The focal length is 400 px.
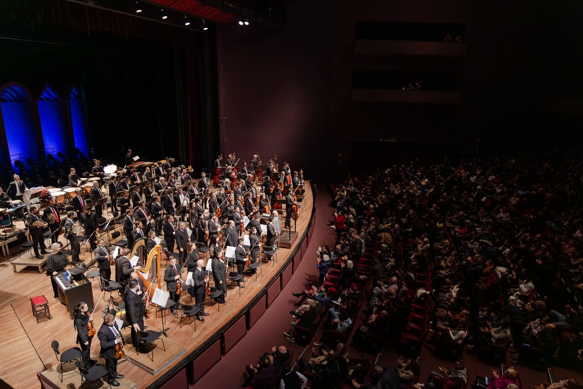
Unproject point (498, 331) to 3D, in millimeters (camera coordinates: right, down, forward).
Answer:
(3911, 2596, 7645)

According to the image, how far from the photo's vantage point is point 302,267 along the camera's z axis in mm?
12391

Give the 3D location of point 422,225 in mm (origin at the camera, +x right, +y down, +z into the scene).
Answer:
(3987, 954, 12250)

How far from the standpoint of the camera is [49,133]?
61.8 ft

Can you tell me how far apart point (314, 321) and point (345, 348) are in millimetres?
1542

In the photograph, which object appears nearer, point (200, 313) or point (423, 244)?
point (200, 313)

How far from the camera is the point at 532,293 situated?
8594mm

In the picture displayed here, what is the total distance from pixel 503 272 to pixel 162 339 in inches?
292

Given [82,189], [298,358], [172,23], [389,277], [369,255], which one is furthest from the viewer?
[172,23]

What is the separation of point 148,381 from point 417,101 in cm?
1798

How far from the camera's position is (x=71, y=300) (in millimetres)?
8227

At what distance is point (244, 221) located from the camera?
1133 centimetres

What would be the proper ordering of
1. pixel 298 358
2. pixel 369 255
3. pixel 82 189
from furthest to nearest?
pixel 82 189 → pixel 369 255 → pixel 298 358

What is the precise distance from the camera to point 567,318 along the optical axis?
7.70m

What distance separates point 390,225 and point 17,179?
1181 cm

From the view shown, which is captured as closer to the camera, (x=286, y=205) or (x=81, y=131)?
(x=286, y=205)

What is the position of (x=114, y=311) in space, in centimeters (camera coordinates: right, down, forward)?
(-347, 229, 791)

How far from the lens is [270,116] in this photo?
70.5ft

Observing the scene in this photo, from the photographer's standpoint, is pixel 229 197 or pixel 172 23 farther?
pixel 172 23

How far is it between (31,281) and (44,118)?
448 inches

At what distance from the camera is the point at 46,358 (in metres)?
7.37

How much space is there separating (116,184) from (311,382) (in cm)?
1049

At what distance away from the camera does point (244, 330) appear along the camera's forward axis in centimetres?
892
